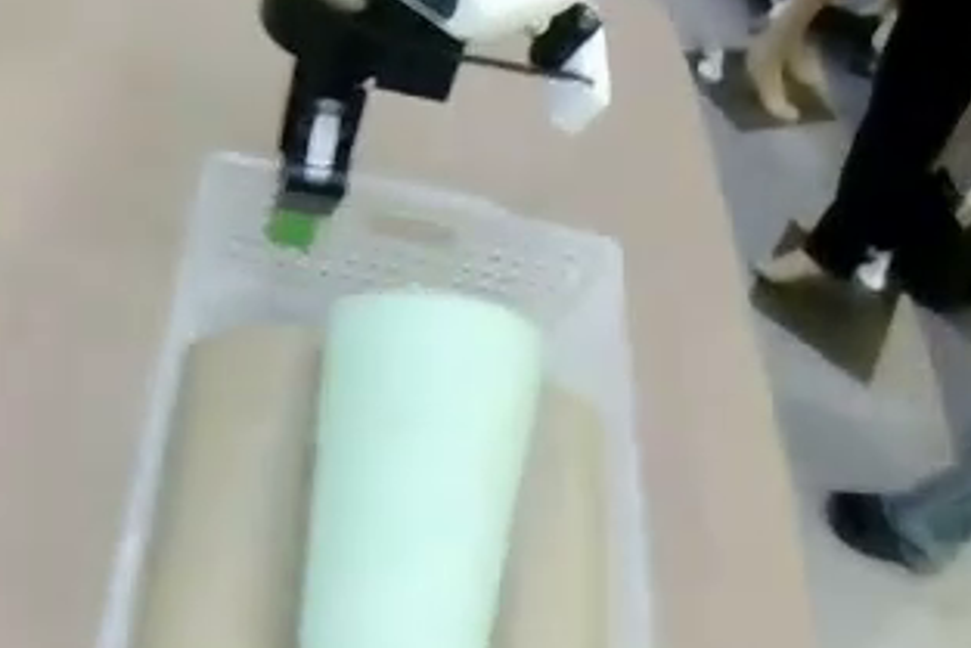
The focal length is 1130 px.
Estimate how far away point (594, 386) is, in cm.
52.0
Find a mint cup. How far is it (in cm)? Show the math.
Position in the image: (432, 373)
Endpoints: (312, 503), (509, 526)
Size in the image = sqrt((509 - 312)^2 + (526 - 503)^2) = 198 px
Real size ≈ 7.0 cm
Distance = focal length * real size / size in the image = 1130 * 7.0 / 198 = 39.9 cm
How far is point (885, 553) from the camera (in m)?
1.682
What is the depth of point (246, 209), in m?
0.541
